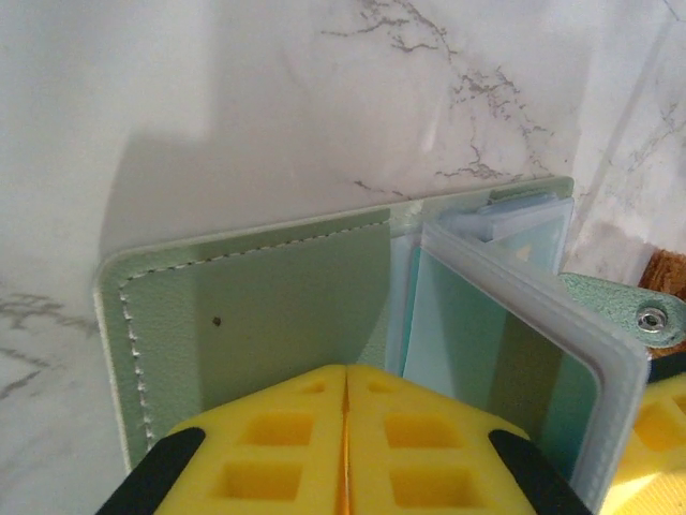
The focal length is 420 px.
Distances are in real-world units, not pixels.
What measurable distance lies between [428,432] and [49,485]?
59 mm

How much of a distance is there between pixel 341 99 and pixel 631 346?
0.061 m

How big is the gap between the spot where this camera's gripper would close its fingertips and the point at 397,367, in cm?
1.8

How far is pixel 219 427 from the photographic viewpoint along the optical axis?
64mm

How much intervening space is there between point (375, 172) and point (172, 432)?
6.2cm

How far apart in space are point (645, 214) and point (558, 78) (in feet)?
0.613

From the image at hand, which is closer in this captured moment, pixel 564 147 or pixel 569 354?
pixel 569 354

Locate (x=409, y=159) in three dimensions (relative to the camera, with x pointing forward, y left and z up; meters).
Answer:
(0.097, -0.016, 0.022)

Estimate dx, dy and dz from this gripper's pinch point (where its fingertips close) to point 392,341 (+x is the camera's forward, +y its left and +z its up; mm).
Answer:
(8, -12, 9)

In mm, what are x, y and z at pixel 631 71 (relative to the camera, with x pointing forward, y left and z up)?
(178, -125, 79)

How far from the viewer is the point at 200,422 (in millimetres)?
66

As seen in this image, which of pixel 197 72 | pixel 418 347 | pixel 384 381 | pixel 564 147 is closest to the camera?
pixel 197 72

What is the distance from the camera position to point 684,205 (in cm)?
35.3

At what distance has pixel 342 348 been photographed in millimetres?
92

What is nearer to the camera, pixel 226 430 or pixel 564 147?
pixel 226 430

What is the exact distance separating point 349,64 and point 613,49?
0.450 ft

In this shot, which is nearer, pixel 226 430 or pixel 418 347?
pixel 226 430

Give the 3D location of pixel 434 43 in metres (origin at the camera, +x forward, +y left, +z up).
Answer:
(0.091, -0.020, 0.046)

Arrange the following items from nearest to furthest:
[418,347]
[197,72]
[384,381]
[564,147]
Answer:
[197,72] → [384,381] → [418,347] → [564,147]

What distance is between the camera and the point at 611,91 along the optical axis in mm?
169

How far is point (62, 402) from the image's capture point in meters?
0.060

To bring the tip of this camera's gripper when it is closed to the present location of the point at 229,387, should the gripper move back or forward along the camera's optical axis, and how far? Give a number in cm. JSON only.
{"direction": "back", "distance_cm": 2.0}

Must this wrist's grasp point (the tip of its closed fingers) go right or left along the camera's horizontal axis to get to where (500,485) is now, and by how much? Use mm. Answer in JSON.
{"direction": "right", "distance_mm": 18}

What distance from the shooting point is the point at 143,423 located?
2.64 inches

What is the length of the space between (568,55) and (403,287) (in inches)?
3.92

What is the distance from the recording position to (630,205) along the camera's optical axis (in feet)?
0.783

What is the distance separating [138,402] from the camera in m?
0.066
